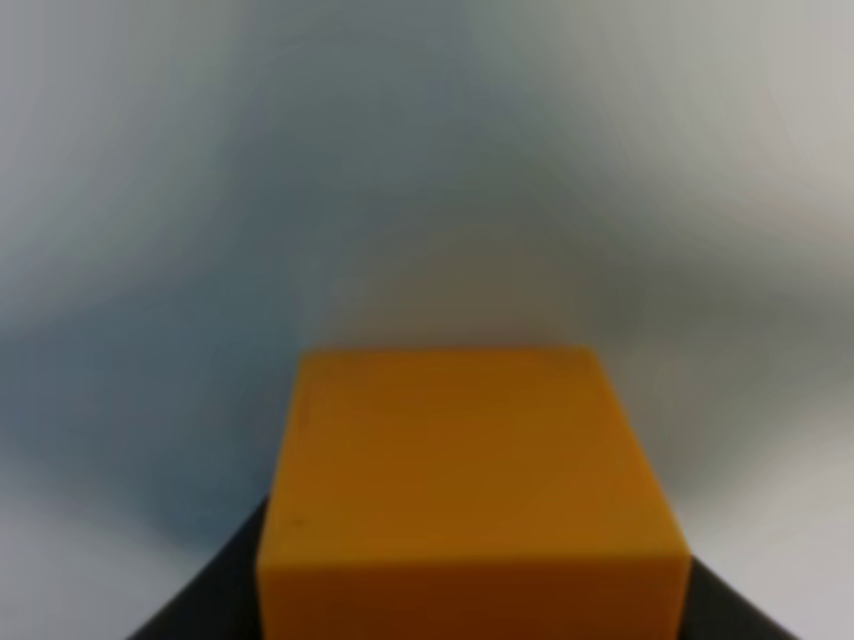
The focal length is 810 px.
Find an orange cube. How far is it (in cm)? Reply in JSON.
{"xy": [467, 495], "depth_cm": 8.2}
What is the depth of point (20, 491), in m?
0.117
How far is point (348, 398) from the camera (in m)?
0.099
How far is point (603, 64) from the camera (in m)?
0.094
